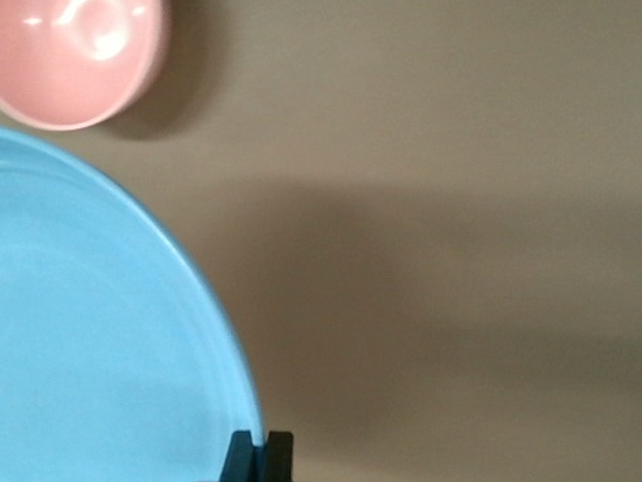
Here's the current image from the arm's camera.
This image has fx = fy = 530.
What is the depth value of the blue plate @ (25, 354)? Report lengths in centimeters. Answer: roughly 17.1 centimetres
i need the depth for the spot at (63, 279)
Report lengths in centimeters. Answer: roughly 16.4 centimetres
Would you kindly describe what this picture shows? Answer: A blue plate and a pink bowl-like dish, both partly out of view, sit on a plain brownish-grey surface, with dark gripper tips at the blue plate's rim and soft shadows to the right.
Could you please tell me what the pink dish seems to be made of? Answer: It seems to be made of a glossy material, such as glazed ceramic or shiny plastic.
what depth is the spot at (476, 273) at
Report lengths in centimeters. Answer: roughly 35.0 centimetres
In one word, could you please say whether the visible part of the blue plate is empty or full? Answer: Empty
